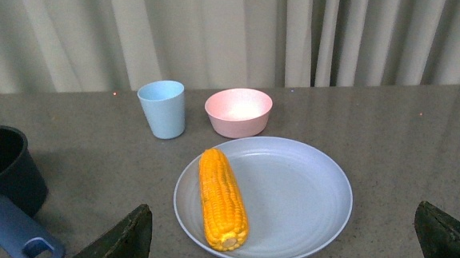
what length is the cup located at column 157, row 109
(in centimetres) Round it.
Approximately 10 cm

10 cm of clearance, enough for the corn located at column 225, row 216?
Yep

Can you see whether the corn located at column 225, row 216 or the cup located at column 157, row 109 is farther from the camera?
The cup

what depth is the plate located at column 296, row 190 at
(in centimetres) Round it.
Approximately 43 cm

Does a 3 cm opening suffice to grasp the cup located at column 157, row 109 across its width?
Nope

